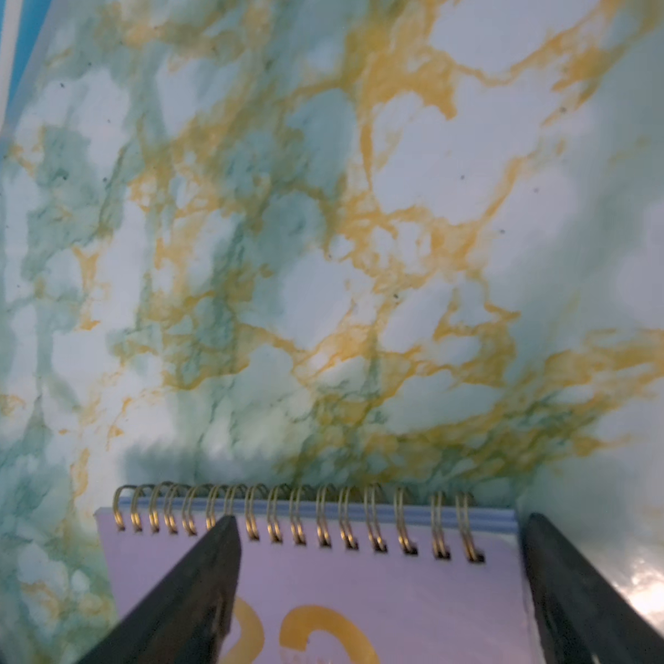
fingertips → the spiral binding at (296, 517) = 1.0 in.
